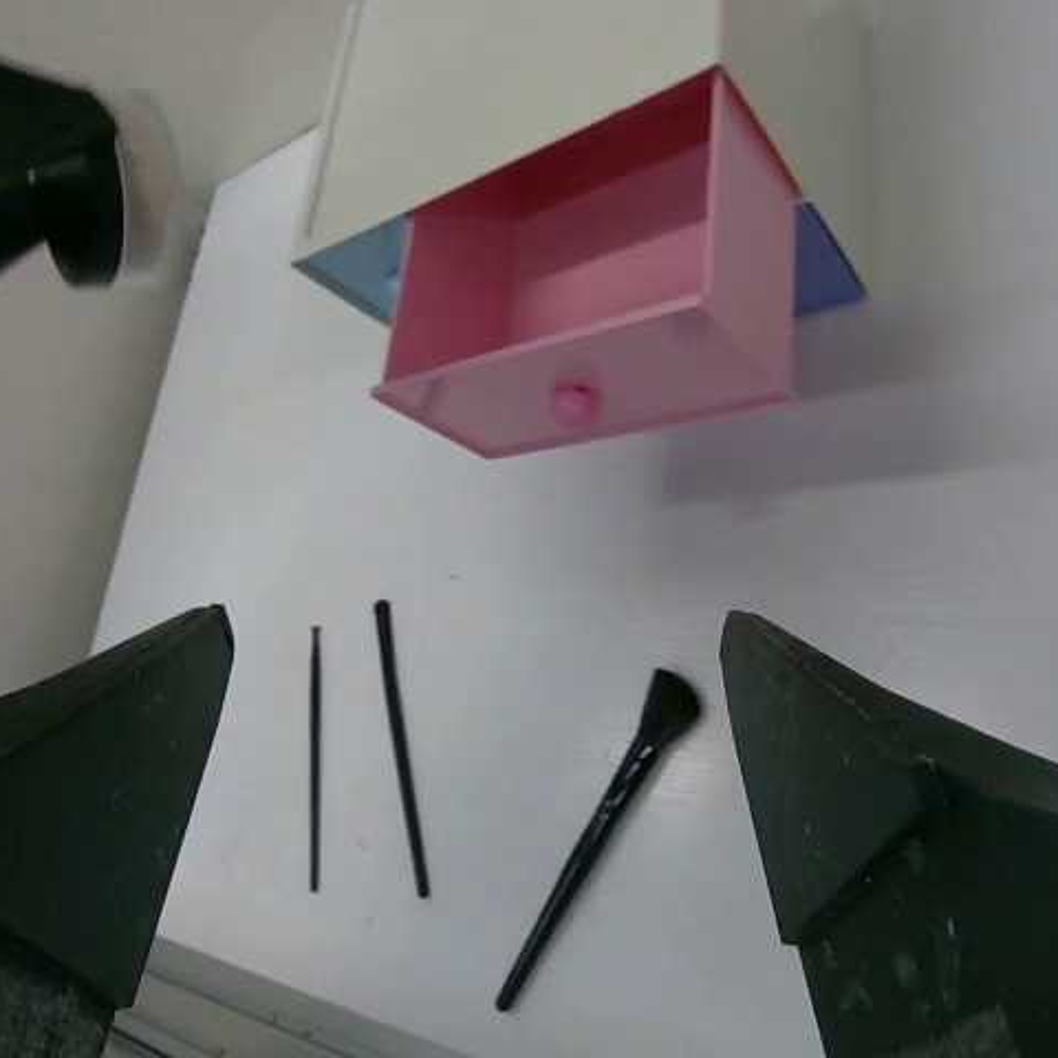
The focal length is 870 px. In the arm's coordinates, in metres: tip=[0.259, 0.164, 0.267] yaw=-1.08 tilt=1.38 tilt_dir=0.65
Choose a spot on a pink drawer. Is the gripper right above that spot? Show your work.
Pink drawer: at (600, 292)
Going straight down, the gripper lands at: (926, 798)
Error right in the picture ≈ -0.066 m
Error up in the picture ≈ 0.210 m
Picture right, in the arm's axes = (cos(yaw), sin(yaw)) = (cos(-1.08), sin(-1.08)) = (0.471, -0.882)
Picture up, in the arm's axes = (-sin(yaw), cos(yaw)) = (0.882, 0.471)
Move = error right × picture right + error up × picture up = -0.066 × (0.471, -0.882) + 0.210 × (0.882, 0.471) = (0.154, 0.157) m
Goal = tip + move = (0.259, 0.164) + (0.154, 0.157) = (0.413, 0.321) m
Distance to move = √(0.154² + 0.157²) = 0.220 m
Lined up (within 0.02 m)? 0.220 ≥ 0.02, so no
